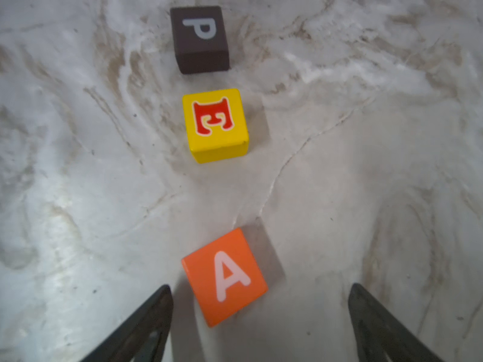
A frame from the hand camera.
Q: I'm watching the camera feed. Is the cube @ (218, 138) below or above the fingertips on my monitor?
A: above
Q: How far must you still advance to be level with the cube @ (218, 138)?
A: 1.2 inches
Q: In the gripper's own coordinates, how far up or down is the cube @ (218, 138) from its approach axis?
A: up by 2.4 inches
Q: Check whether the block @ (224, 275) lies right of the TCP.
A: no
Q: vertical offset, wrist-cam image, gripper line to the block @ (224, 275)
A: up by 0.5 inches
